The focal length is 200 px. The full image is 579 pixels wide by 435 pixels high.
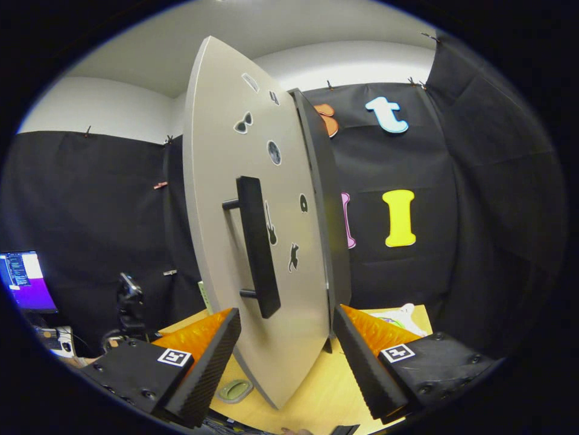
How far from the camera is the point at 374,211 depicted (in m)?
0.884

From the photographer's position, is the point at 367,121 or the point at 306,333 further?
the point at 367,121

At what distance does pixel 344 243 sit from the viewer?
632 millimetres

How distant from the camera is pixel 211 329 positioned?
0.101 metres

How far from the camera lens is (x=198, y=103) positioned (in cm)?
14.3

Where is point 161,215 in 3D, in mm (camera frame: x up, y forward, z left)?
(26, 1315, 1026)

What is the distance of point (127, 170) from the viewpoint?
3.629ft

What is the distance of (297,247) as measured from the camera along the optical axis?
32.2 cm

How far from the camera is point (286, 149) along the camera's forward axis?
0.341 metres

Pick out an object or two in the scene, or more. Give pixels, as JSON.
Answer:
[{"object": "dish", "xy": [234, 391]}, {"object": "handle", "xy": [257, 244]}, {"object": "table", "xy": [317, 398]}]

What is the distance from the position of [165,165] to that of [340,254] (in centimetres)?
151.6

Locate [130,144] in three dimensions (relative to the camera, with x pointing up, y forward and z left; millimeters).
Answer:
(753, 1154, 1389)

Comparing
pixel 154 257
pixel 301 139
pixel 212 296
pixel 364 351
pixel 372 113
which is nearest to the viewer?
pixel 364 351

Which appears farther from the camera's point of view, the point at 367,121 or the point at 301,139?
the point at 367,121

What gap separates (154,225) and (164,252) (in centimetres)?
24.9

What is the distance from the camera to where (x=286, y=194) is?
30.7 centimetres

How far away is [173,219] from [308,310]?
1301 mm

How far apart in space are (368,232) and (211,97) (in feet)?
2.985
